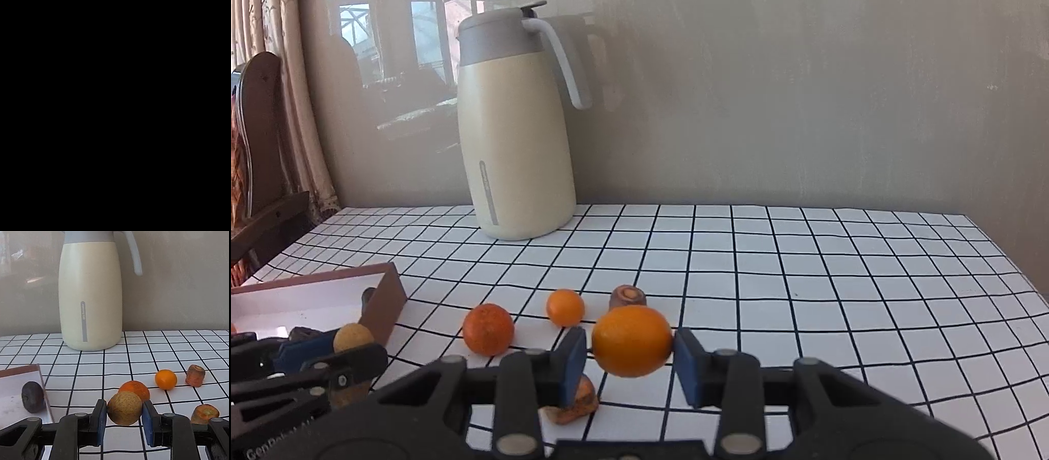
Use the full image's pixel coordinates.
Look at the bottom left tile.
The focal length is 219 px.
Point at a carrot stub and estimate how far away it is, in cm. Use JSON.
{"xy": [195, 375], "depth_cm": 32.4}
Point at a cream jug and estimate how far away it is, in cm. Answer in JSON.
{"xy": [92, 289], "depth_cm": 38.6}
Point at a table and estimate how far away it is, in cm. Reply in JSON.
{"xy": [227, 343], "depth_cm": 48.1}
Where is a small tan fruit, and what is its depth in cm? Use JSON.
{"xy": [125, 408], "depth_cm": 13.5}
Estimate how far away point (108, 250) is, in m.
0.376
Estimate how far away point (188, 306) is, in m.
0.551
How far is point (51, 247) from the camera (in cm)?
46.8
